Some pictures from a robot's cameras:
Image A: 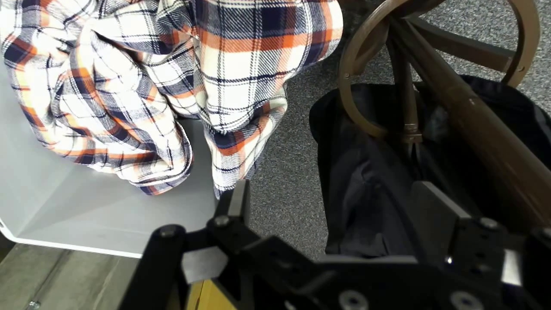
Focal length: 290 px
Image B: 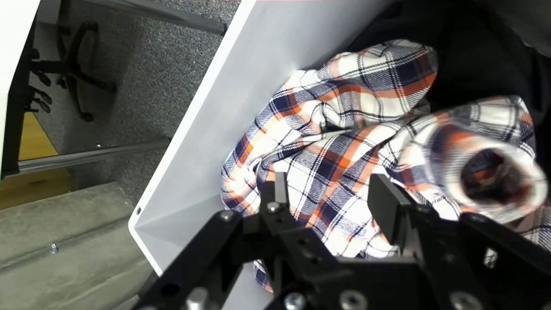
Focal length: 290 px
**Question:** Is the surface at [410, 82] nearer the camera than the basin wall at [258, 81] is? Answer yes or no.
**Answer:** yes

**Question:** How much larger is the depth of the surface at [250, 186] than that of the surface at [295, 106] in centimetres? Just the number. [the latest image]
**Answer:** 8.3

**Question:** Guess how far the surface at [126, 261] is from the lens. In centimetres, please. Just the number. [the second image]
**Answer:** 160.6

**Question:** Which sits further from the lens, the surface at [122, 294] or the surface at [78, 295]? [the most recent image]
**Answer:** surface at [122, 294]

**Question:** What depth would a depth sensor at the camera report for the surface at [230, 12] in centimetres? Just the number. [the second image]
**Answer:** 120.2

